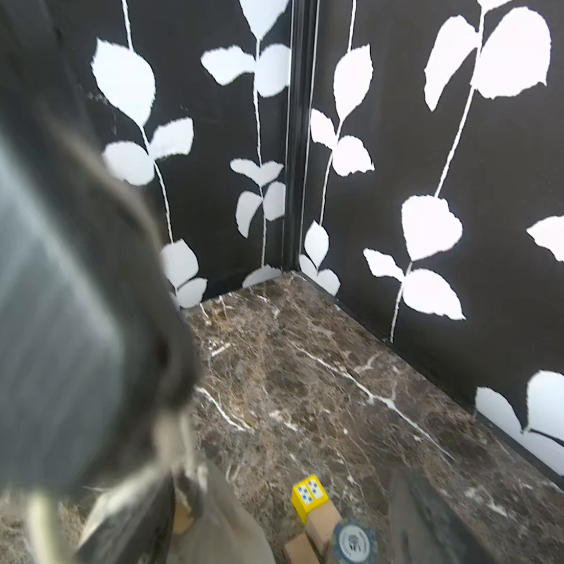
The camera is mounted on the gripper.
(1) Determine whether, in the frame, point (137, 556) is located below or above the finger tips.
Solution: below
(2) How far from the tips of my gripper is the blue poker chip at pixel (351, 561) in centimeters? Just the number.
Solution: 26.2
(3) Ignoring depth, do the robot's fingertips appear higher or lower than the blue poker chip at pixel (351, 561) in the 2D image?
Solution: higher
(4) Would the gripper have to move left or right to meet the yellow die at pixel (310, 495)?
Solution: right
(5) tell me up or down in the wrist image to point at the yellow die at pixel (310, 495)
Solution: down
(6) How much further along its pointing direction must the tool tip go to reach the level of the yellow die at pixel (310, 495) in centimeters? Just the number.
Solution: 17.2
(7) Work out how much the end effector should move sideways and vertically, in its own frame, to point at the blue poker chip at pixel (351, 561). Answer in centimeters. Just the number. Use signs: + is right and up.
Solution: 6.1, -23.4
